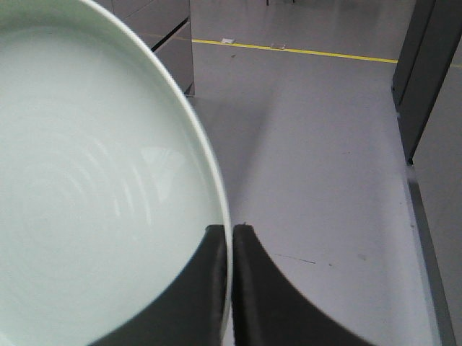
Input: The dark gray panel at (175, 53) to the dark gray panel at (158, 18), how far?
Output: 290 mm
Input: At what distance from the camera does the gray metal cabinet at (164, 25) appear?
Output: 1717 mm
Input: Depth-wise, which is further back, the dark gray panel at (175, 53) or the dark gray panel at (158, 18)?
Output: the dark gray panel at (175, 53)
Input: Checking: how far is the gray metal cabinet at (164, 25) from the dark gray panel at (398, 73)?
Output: 1515 mm
